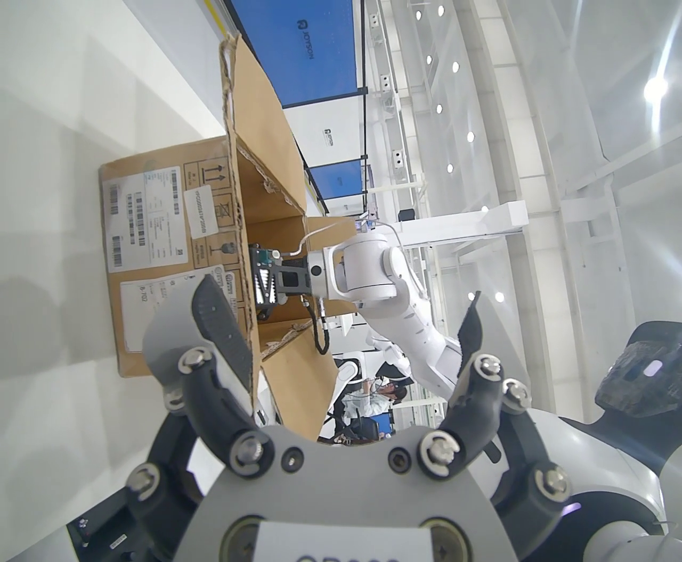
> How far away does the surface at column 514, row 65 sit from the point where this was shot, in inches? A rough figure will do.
165 in from the camera.
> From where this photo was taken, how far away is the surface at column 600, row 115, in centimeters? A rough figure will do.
Estimated at 321 cm.
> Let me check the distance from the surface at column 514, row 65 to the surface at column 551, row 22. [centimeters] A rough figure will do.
82 cm
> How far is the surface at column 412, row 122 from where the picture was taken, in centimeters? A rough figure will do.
It's about 603 cm away.
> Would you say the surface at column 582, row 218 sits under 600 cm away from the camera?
Yes
